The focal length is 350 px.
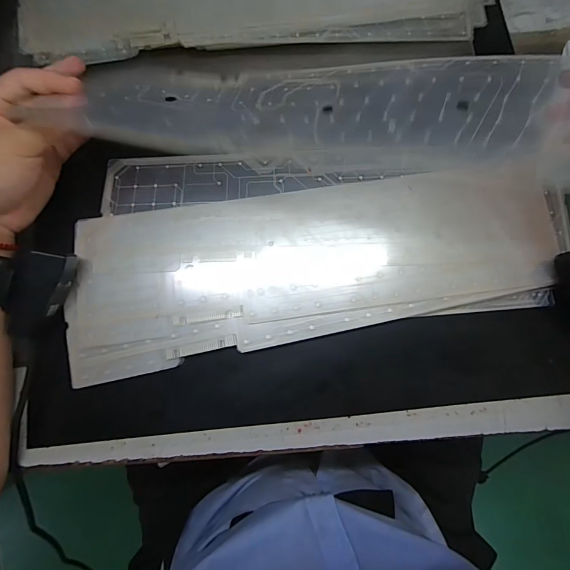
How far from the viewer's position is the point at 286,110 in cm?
26.0

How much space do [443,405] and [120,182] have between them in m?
0.35

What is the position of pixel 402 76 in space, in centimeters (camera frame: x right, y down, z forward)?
(8.7, -15.5, 24.7)

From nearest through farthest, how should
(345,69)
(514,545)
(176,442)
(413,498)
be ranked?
(345,69) < (176,442) < (413,498) < (514,545)

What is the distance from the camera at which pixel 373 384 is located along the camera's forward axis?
0.30 metres

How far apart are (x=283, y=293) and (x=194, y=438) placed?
14.2cm

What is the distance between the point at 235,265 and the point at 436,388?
0.20 m

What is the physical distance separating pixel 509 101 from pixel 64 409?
1.415 feet

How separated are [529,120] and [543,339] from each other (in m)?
0.18

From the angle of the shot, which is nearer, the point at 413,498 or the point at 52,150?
the point at 52,150

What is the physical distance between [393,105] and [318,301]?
0.16 metres

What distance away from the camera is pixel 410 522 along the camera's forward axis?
0.44 meters

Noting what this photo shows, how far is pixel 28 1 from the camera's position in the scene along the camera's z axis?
33.9 centimetres

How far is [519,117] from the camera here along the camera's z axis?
21.7 centimetres

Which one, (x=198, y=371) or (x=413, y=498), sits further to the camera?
(x=413, y=498)

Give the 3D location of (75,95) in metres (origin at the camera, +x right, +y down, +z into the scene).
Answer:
(-0.158, -0.144, 0.268)

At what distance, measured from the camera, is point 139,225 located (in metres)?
0.32

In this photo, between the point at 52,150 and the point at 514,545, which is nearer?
the point at 52,150

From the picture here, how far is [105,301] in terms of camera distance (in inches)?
12.20

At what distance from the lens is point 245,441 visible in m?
0.30

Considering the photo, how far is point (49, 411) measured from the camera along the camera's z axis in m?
0.32

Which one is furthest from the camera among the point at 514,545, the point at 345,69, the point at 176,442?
the point at 514,545

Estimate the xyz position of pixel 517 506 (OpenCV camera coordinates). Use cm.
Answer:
(44.4, 42.1, 65.9)
